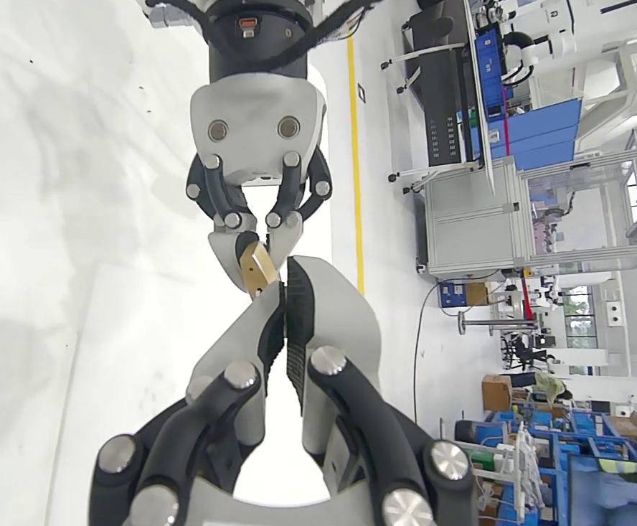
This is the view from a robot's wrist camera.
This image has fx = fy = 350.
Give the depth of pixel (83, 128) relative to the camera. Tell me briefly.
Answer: The camera is separated from pixel (83, 128) by 27.2 centimeters.
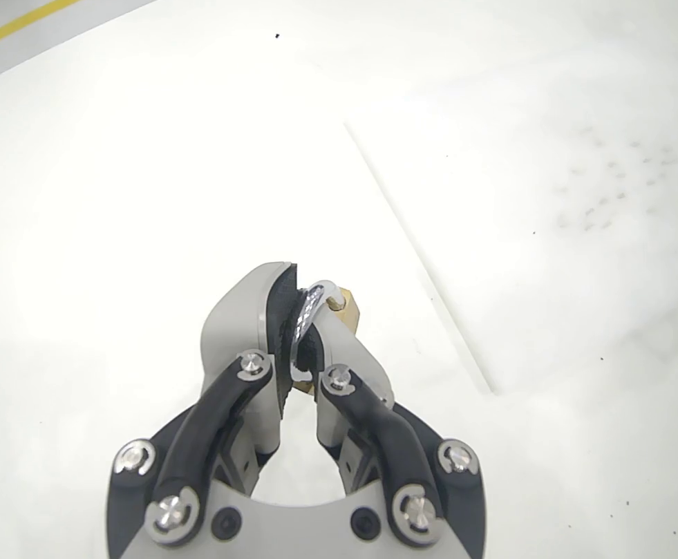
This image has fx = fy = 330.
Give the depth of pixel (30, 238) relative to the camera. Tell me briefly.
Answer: The camera is separated from pixel (30, 238) by 18.3 centimeters.
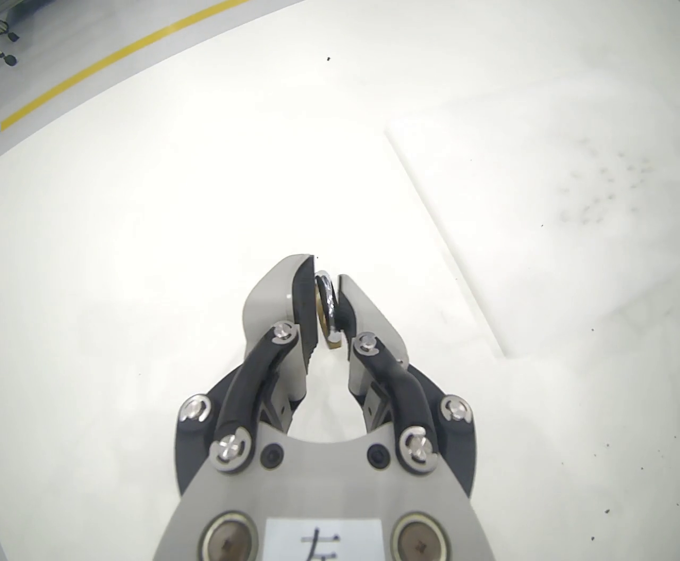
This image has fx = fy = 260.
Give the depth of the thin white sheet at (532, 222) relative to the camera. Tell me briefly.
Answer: The camera is separated from the thin white sheet at (532, 222) by 18.6 centimeters.
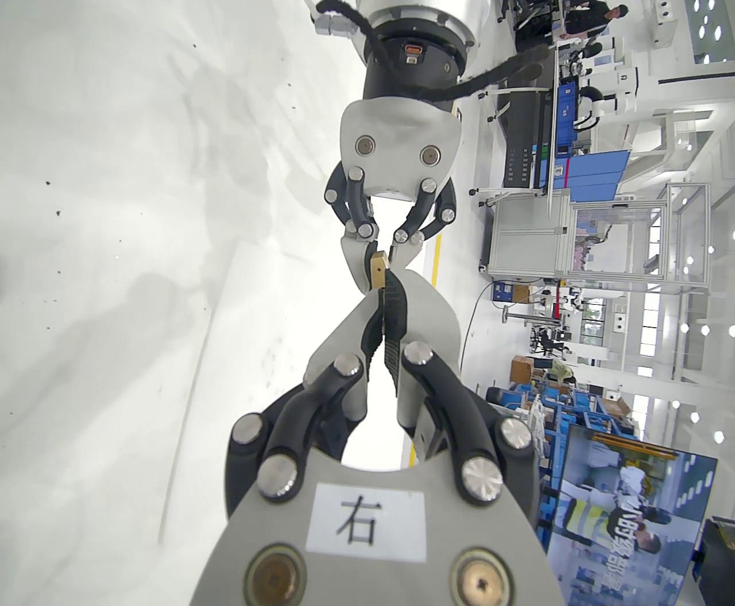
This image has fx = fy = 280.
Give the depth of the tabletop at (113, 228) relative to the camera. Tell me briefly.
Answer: The camera is separated from the tabletop at (113, 228) by 19.4 centimeters.
